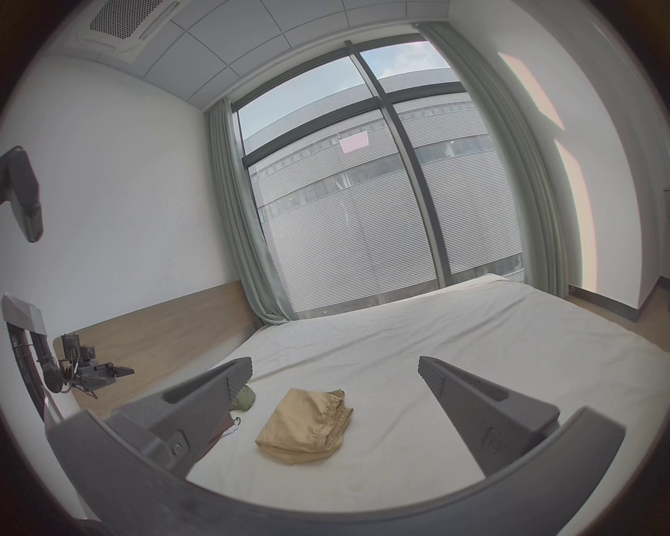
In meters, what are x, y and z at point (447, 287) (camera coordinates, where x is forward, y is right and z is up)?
(1.173, 0.815, -0.137)

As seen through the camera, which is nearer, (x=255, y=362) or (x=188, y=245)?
(x=255, y=362)

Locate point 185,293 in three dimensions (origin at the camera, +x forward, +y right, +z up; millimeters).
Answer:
(999, -1007, -170)

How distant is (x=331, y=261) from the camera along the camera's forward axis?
151.7 centimetres

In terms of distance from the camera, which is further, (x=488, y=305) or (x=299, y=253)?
(x=299, y=253)

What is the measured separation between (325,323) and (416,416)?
95.7 cm

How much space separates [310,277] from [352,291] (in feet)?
1.28

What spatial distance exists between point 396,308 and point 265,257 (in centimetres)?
110.9

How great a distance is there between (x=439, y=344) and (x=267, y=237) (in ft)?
5.14

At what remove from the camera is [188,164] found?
1.21 meters

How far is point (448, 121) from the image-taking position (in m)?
1.05

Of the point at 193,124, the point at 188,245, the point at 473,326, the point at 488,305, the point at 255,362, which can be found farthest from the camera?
the point at 193,124

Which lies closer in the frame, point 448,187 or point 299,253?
point 448,187

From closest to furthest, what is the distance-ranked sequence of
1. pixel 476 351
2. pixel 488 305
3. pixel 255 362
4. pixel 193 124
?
pixel 476 351 → pixel 488 305 → pixel 255 362 → pixel 193 124

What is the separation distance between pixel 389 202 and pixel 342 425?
4.662 feet

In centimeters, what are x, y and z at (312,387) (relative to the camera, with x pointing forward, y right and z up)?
(60.6, -8.4, -44.9)

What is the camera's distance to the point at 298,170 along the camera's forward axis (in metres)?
1.50

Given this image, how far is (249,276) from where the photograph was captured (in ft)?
4.76

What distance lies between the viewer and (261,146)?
5.011ft

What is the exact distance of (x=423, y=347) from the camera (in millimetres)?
648

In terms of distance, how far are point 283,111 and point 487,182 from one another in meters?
1.97

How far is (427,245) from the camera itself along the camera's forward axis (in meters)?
1.33

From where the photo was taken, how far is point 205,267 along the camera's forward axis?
1225 millimetres
